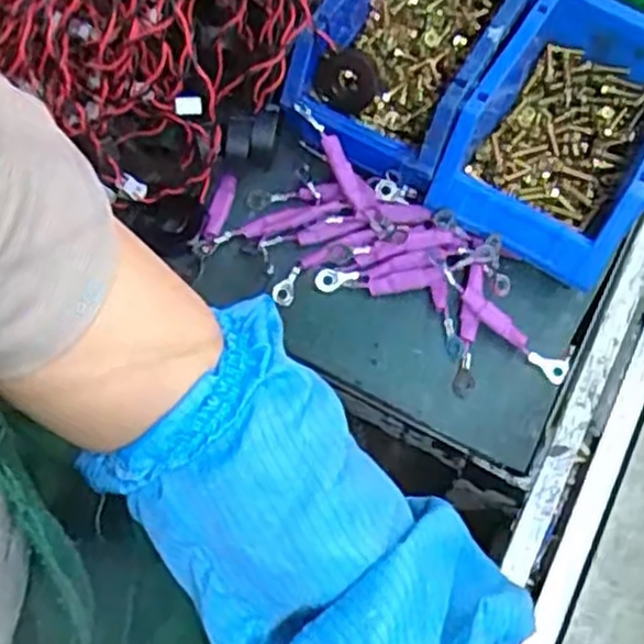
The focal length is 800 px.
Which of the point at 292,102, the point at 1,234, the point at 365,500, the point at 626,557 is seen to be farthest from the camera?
the point at 292,102

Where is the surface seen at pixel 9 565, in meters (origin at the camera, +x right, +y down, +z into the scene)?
(-0.104, 0.081, 0.285)

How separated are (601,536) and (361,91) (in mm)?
290

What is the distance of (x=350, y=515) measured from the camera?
35.6 cm

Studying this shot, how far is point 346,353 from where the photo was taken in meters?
0.446

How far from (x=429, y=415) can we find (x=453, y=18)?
0.817ft

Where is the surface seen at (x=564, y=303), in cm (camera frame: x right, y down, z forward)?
(14.1, -1.0, 45.5)

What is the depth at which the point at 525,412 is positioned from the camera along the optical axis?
428 millimetres

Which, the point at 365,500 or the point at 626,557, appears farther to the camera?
the point at 626,557

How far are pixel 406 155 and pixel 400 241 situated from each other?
49mm

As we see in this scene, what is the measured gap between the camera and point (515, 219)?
436 millimetres

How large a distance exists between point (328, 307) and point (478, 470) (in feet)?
0.405

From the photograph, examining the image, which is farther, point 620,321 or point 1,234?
point 620,321

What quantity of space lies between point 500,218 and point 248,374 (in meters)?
0.176

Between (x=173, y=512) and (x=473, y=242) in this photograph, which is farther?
(x=473, y=242)

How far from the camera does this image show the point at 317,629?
0.339 m

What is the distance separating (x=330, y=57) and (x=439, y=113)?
0.243 feet

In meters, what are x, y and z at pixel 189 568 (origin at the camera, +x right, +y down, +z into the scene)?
(-0.059, 0.112, 0.380)

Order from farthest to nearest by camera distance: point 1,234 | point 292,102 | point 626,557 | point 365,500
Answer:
point 292,102 > point 626,557 > point 365,500 > point 1,234

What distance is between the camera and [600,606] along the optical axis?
0.414 metres

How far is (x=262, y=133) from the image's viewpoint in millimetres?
466

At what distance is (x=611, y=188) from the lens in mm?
449

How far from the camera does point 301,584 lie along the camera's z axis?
35.5 cm
